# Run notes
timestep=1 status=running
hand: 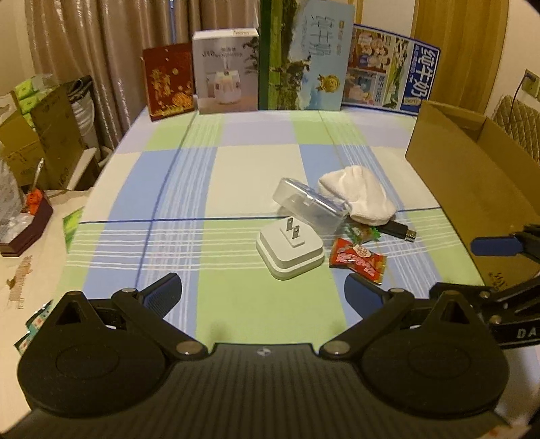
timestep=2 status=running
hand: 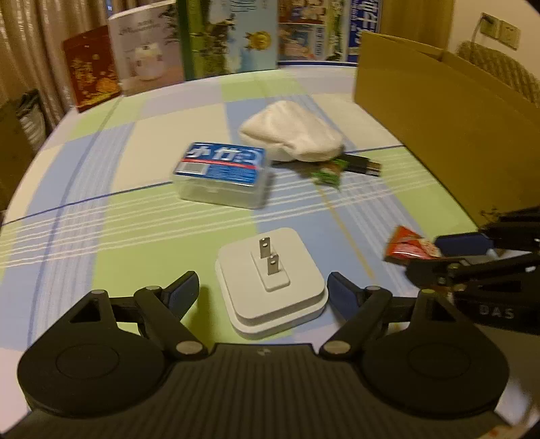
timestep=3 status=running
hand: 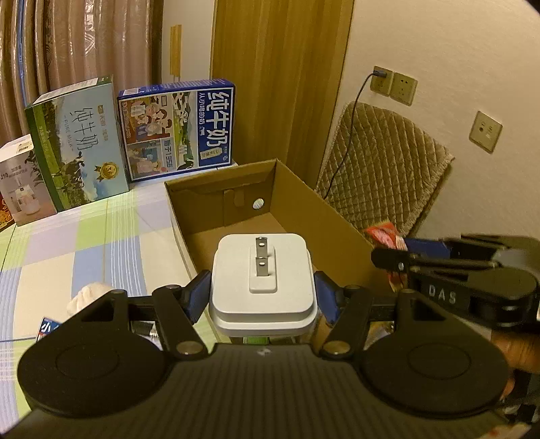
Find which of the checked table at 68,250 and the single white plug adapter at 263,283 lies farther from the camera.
the checked table
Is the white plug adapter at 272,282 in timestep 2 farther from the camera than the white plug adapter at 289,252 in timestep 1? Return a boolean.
false
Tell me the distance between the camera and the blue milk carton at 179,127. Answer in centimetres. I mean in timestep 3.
56 centimeters
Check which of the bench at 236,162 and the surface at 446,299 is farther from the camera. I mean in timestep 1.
the bench at 236,162
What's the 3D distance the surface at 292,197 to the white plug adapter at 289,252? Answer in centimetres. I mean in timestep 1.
7 centimeters
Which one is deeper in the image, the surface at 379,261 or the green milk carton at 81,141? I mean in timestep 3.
the green milk carton at 81,141
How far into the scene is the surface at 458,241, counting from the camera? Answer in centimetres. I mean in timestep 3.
17 centimeters
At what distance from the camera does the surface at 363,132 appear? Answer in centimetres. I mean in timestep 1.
50 centimeters
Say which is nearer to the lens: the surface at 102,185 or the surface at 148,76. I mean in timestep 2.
the surface at 102,185
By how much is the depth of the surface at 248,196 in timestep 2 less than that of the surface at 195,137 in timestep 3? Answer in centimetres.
38 centimeters
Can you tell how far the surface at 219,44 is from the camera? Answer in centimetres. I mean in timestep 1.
42 centimeters
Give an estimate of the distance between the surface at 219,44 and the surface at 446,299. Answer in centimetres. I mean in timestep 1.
53 centimeters
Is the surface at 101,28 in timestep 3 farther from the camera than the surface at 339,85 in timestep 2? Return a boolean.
true
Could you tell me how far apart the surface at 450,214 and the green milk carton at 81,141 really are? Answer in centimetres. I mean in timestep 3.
99 centimeters
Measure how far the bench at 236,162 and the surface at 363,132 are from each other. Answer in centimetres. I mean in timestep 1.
29 centimeters
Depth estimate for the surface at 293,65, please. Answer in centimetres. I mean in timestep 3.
70 centimeters
